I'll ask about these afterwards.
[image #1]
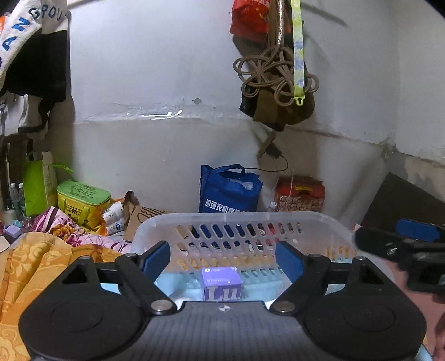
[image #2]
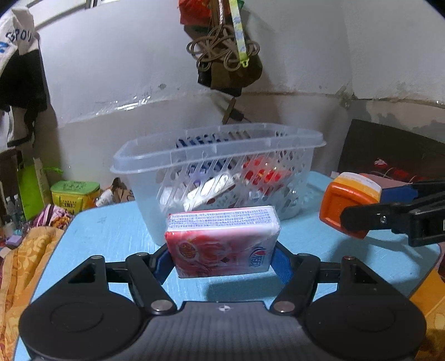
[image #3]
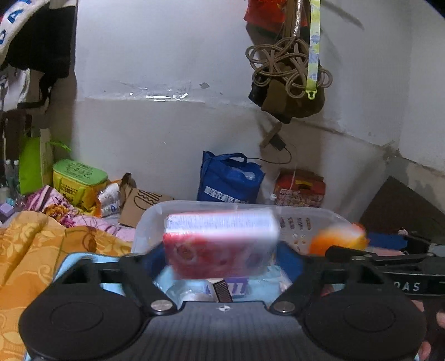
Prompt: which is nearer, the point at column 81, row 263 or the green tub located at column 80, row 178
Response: Looks like the point at column 81, row 263.

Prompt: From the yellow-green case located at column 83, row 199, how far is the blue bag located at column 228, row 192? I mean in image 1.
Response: The distance is about 65.8 centimetres.

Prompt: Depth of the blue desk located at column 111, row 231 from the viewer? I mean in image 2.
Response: Around 30.4 centimetres.

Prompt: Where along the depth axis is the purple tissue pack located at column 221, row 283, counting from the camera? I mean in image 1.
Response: I'd say 26.2 centimetres.

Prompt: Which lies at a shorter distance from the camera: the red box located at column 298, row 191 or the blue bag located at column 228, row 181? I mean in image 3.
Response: The blue bag sits closer.

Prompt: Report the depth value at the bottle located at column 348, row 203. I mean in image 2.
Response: About 13.9 centimetres from the camera.

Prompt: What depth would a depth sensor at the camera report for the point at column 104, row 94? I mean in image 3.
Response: I'd estimate 73.3 centimetres.

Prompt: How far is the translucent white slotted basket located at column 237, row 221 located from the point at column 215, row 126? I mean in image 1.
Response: Just about 68.1 centimetres.

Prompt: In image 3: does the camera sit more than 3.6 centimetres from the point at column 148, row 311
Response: yes

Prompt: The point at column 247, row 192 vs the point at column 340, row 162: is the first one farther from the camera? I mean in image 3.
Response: no

